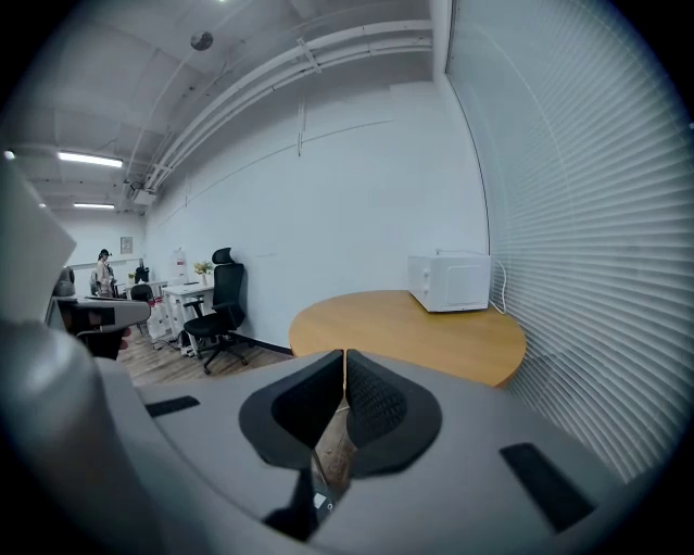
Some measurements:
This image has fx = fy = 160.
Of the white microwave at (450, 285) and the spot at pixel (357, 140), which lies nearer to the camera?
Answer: white microwave at (450, 285)
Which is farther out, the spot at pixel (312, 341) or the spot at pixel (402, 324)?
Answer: spot at pixel (402, 324)
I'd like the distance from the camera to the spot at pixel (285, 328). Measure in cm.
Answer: 149.6
